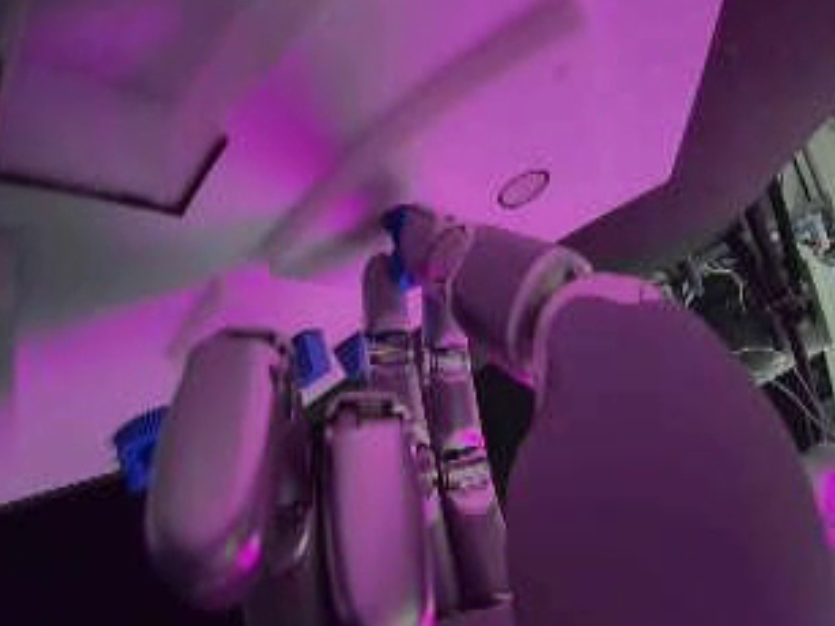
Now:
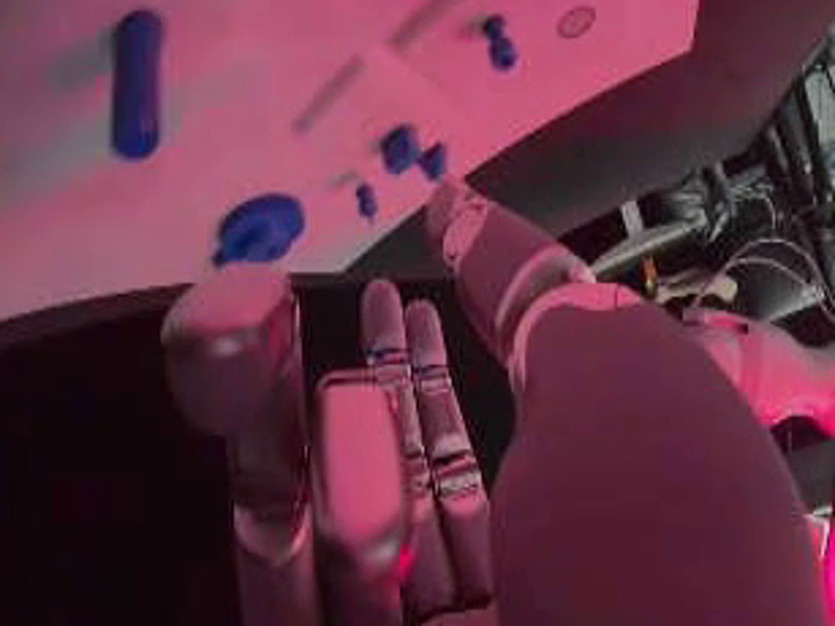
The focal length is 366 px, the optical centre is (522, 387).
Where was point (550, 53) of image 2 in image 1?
[490, 222]
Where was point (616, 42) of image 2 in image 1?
[577, 191]
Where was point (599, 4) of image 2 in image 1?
[556, 162]
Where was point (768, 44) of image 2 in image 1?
[752, 156]
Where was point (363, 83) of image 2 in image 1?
[234, 304]
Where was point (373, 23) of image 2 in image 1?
[221, 244]
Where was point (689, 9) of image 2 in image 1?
[671, 140]
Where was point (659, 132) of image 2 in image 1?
[626, 253]
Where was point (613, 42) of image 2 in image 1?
[573, 192]
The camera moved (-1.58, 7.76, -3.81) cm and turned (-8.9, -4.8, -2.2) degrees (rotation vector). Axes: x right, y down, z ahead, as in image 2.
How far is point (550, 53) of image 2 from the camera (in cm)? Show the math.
Same point in image 1: (490, 222)
Lens distortion: too large to triangulate
Depth by eye ≈ 18.6 cm
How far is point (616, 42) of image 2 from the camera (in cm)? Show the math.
Same point in image 1: (577, 191)
Lens distortion: too large to triangulate
Depth by eye ≈ 19.7 cm
